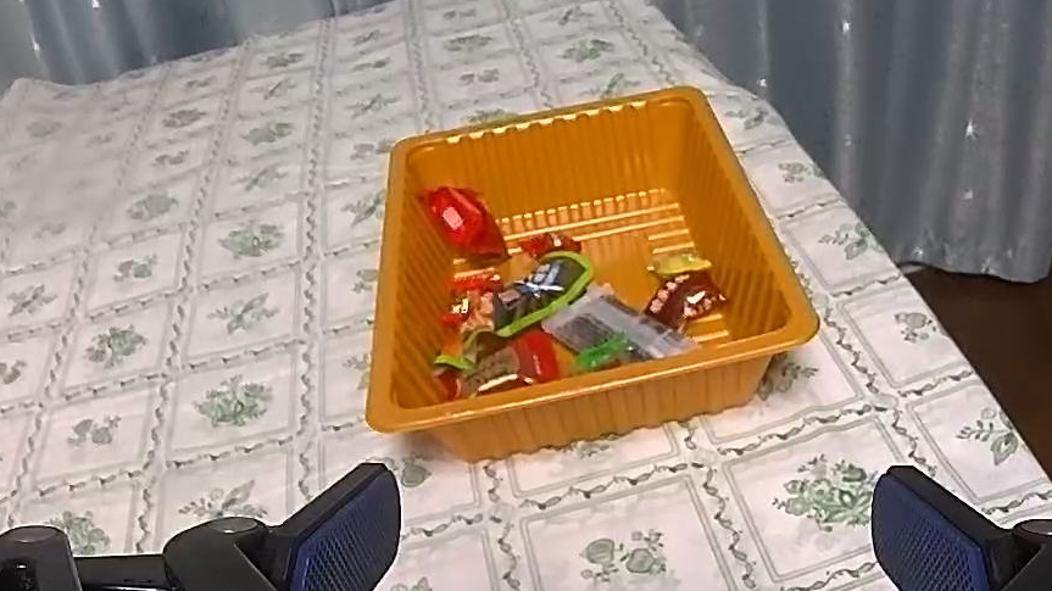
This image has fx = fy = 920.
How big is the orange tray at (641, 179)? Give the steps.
Actual size ≈ 21.1 cm
Edge pixels: (376, 312), (773, 235)
Size in the image = sqrt((773 - 376)^2 + (312 - 235)^2) = 404 px
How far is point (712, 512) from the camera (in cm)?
41.7
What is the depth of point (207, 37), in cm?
104.9
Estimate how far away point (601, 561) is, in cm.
40.2
